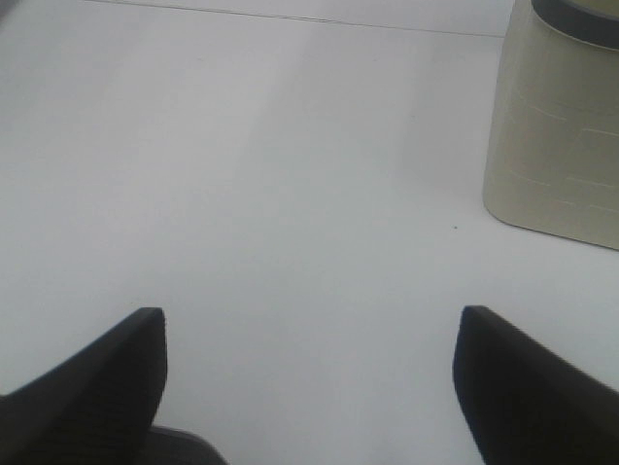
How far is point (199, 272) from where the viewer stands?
425mm

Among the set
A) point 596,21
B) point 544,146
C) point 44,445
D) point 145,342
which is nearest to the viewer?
point 44,445

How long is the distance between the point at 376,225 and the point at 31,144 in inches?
14.87

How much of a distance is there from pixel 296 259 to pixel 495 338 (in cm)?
33.8

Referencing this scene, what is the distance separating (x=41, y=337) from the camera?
1.275ft

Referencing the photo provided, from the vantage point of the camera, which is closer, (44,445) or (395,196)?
(44,445)

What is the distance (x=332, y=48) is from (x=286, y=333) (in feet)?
1.36

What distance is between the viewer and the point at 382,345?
38.5 cm

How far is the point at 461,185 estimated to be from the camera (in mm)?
490

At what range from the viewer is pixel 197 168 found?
1.650 feet

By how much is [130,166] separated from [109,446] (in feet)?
1.48

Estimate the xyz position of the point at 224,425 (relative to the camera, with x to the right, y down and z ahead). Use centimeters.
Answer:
(-5.9, 13.5, 34.9)

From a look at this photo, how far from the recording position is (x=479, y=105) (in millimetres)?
568

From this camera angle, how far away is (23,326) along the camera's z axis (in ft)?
1.29

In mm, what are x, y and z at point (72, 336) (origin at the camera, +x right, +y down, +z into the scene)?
(-186, 81, 389)

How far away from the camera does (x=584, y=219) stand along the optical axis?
16.70 inches

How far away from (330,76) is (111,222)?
1.043 ft

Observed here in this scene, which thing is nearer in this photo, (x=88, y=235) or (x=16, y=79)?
(x=88, y=235)

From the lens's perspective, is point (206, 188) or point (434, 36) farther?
point (434, 36)

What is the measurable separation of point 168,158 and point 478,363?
1.503ft

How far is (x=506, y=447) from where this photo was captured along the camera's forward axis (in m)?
0.10

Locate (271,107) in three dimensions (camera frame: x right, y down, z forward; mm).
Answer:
(-44, -147, 566)

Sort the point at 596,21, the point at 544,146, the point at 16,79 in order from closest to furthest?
1. the point at 596,21
2. the point at 544,146
3. the point at 16,79
